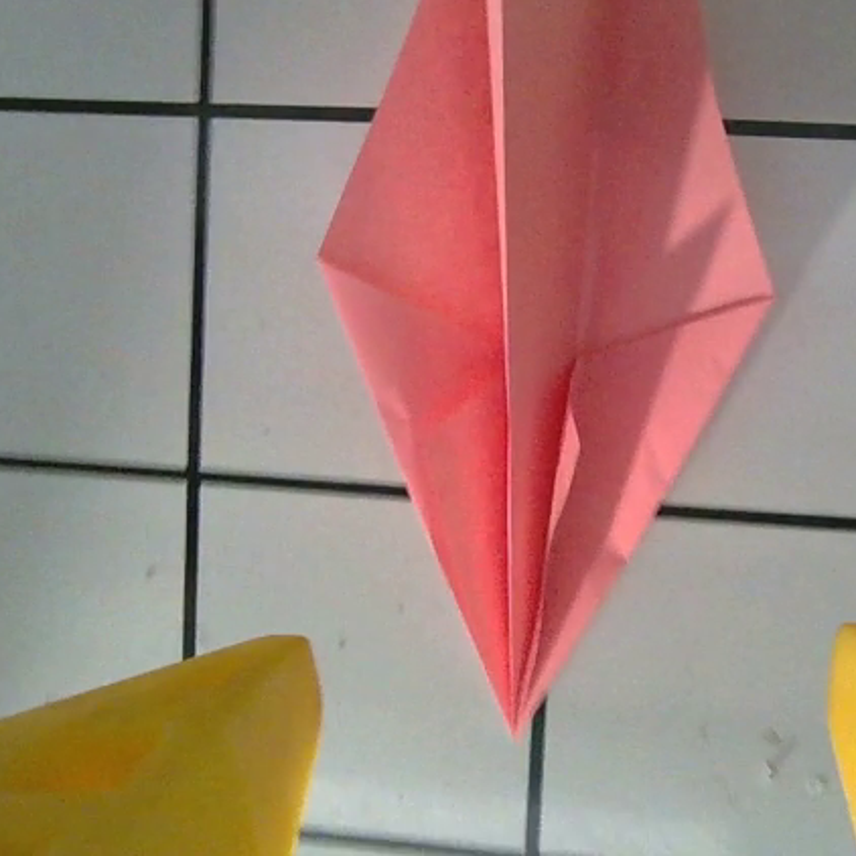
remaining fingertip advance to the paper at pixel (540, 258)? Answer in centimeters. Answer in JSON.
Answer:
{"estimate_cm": 11.4}
